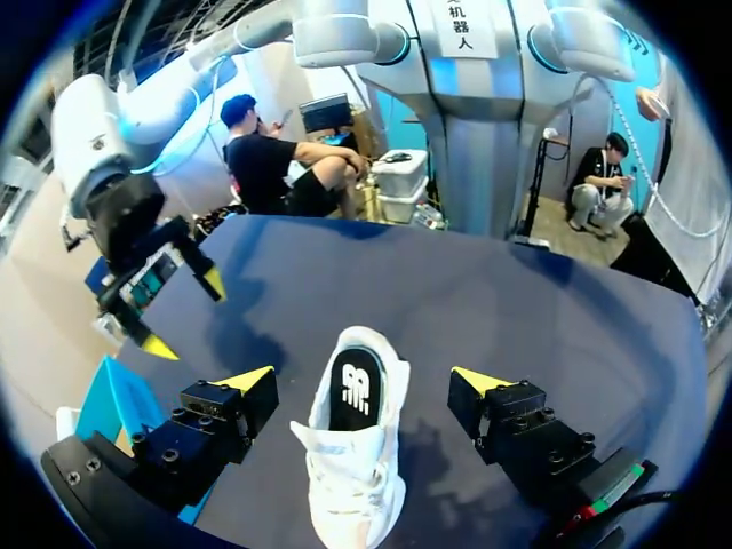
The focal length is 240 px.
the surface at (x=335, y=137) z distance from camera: 220.4 cm
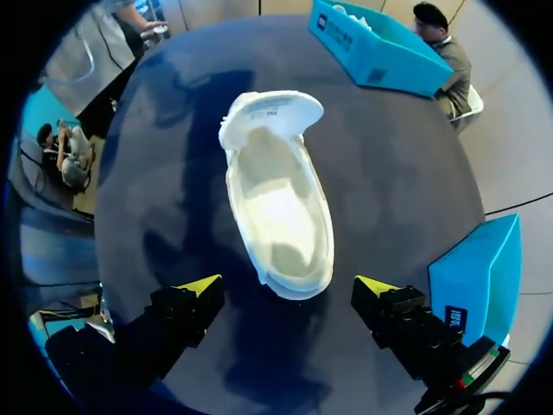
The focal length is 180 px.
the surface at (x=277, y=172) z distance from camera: 23.4 cm
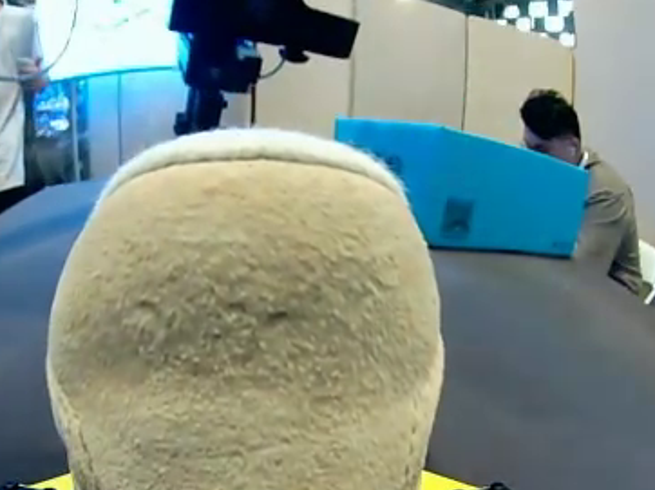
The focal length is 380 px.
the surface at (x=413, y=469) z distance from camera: 6.3 cm
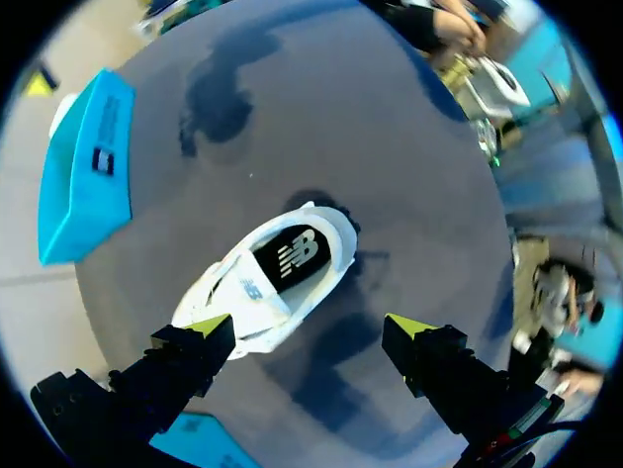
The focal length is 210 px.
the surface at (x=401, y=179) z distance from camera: 26.9 cm
